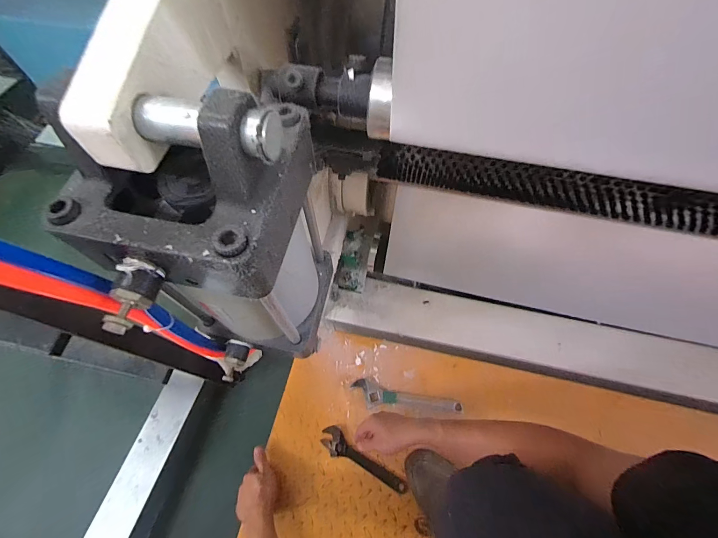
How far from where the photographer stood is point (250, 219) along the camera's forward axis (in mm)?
208

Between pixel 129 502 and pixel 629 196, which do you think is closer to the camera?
pixel 629 196

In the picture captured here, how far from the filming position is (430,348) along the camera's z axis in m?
0.79

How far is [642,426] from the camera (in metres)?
0.71

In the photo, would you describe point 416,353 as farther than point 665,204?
Yes

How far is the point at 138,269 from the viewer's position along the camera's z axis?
0.715 feet

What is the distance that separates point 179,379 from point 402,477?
0.63 m

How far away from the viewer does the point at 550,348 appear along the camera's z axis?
0.89m

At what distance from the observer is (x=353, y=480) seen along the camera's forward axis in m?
0.68

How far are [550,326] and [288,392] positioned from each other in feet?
2.29

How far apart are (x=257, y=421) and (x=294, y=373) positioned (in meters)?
0.45

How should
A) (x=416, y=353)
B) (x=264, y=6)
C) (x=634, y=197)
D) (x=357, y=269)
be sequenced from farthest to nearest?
(x=357, y=269) → (x=416, y=353) → (x=634, y=197) → (x=264, y=6)

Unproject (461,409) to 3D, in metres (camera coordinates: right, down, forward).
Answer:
(0.223, 0.305, 0.732)

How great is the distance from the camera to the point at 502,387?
74.2 cm

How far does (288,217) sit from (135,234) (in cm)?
9.7

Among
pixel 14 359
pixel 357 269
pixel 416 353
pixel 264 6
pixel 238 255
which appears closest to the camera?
pixel 238 255

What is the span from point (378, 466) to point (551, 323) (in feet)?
1.90

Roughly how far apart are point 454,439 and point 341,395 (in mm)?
302

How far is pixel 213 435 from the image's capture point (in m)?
1.00

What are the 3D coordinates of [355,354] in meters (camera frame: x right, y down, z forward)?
(-0.009, 0.202, 0.796)

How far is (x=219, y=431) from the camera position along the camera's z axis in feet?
3.32

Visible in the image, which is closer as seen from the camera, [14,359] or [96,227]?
[96,227]

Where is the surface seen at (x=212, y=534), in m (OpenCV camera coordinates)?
(-0.438, 0.794, 1.008)
